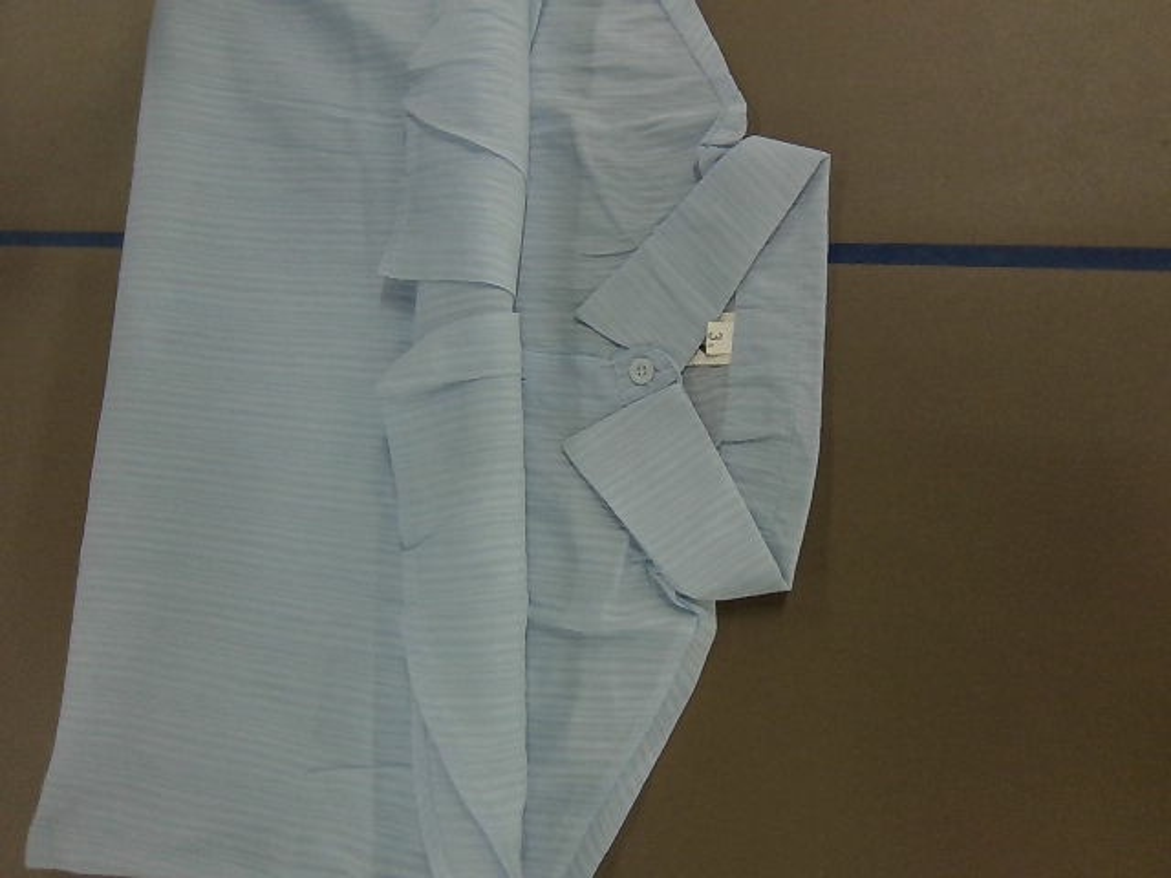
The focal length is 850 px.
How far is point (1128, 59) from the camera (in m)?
0.364
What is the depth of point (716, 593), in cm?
36.4
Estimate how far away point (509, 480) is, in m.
0.402
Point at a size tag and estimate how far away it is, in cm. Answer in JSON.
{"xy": [718, 342], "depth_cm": 39.3}
